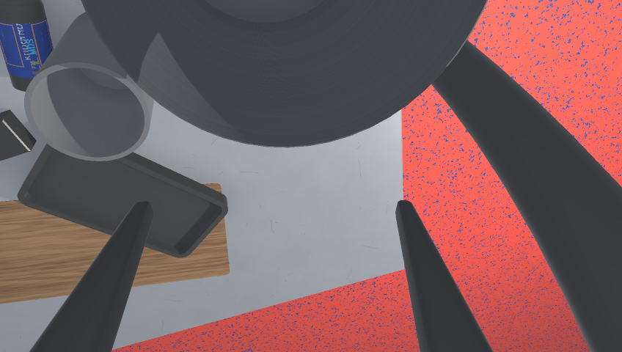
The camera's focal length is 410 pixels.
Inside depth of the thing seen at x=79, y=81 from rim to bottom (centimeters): 13.0 cm
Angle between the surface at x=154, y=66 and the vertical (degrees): 4 degrees
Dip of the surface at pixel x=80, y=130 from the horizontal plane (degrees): 90 degrees
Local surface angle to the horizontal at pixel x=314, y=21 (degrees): 74 degrees
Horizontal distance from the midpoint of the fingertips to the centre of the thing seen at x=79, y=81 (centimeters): 15.8 cm
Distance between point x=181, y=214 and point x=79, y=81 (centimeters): 22.8 cm
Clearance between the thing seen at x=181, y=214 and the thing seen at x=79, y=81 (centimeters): 6.0 cm
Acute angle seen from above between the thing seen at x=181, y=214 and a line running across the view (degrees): 42 degrees
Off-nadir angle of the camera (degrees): 41 degrees
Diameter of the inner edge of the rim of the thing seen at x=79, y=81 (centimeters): 8.4 cm
